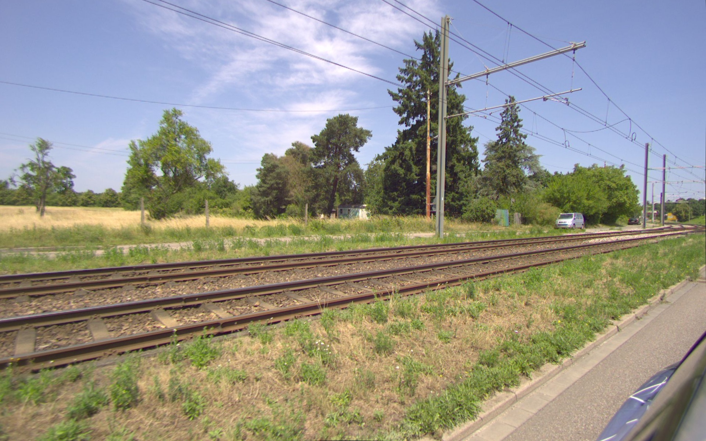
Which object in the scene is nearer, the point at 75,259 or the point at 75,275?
the point at 75,275

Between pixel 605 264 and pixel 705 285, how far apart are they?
2.15 m

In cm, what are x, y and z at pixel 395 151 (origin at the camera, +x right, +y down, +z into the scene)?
(533, -704, 4102)

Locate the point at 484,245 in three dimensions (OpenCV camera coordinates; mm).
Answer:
(6349, 1294, 16982)

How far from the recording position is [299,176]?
198ft

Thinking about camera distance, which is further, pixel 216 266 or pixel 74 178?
pixel 74 178

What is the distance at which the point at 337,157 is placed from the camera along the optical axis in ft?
159

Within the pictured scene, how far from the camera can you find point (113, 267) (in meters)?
8.42

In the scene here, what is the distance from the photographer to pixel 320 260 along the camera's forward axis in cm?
1112

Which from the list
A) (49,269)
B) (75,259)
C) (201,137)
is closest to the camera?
(49,269)

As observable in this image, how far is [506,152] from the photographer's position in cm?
4466

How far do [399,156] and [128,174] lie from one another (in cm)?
2830

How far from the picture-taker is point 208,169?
1454 inches

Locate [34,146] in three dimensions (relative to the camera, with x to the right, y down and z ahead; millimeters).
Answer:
(-28044, -6053, 32601)

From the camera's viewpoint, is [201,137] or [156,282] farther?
[201,137]

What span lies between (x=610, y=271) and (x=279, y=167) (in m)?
51.9

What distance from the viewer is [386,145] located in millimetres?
41403

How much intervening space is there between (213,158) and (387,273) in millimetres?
32690

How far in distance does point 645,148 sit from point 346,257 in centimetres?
5478

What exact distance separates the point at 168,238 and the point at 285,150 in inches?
1914

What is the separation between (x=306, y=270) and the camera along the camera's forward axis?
8799 millimetres

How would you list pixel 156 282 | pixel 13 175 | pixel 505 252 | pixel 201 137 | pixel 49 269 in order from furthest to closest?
pixel 13 175
pixel 201 137
pixel 505 252
pixel 49 269
pixel 156 282

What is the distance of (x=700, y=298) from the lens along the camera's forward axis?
693 centimetres
